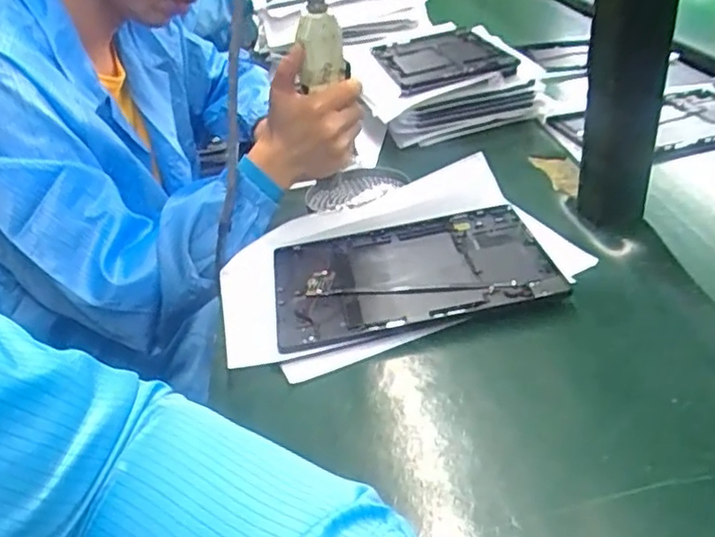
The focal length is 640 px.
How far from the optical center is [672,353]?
45.3 cm

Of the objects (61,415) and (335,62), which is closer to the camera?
(61,415)

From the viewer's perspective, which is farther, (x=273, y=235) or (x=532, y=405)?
(x=273, y=235)

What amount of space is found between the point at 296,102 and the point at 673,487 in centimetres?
42.8

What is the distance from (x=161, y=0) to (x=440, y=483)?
22.38 inches

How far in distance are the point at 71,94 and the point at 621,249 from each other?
533mm

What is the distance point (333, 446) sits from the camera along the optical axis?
423 mm

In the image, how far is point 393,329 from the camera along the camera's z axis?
50.3 cm

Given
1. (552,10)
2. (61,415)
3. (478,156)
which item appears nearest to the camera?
(61,415)

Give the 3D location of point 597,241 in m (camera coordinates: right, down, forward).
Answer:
(0.214, -0.024, 0.574)

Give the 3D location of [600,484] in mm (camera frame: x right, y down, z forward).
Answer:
(142, 126, 377)

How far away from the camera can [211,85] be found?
94.9 centimetres

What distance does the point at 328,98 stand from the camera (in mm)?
597

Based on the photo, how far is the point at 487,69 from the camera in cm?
80.4

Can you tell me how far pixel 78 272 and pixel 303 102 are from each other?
0.860ft

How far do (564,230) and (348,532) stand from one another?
1.333 ft

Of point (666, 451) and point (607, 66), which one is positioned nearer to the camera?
point (666, 451)

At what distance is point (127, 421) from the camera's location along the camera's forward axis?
0.338 m

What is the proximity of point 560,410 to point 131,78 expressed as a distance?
634 millimetres

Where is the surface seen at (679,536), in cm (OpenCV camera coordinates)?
(17.1, 14.2, 34.2)

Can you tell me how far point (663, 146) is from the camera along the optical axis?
2.532 ft

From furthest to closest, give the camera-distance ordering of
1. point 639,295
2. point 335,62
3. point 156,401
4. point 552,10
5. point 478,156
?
point 552,10
point 478,156
point 335,62
point 639,295
point 156,401

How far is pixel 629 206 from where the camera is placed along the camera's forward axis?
1.933 ft
